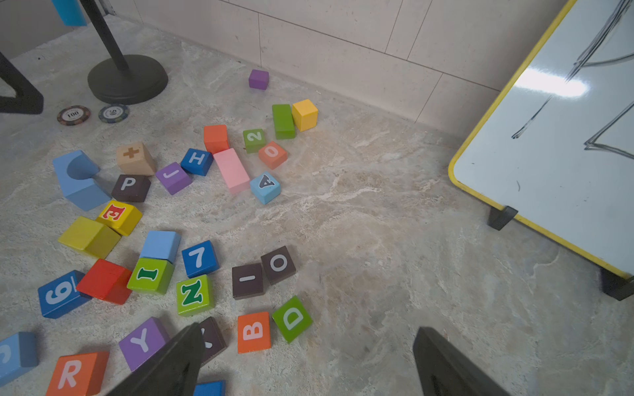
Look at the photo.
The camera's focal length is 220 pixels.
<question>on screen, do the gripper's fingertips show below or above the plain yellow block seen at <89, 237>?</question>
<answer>below</answer>
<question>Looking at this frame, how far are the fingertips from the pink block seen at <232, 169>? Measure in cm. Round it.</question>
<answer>25</answer>
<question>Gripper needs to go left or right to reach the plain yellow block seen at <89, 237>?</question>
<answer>left</answer>
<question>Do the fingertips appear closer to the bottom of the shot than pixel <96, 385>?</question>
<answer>no</answer>
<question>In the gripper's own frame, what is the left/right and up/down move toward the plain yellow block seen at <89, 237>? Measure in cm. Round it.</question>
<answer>22 to the left / 4 down</answer>
